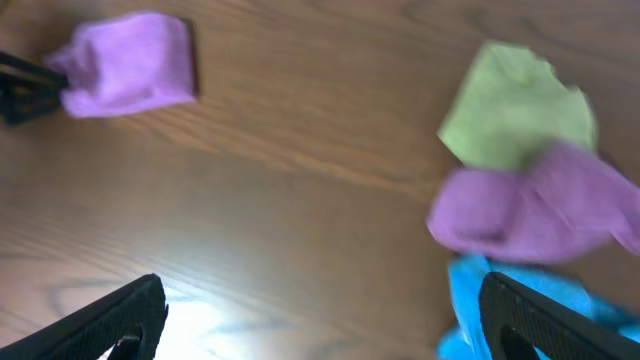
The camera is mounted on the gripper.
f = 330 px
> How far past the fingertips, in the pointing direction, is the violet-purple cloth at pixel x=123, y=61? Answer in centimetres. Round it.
35
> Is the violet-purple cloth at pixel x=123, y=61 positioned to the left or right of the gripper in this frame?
left
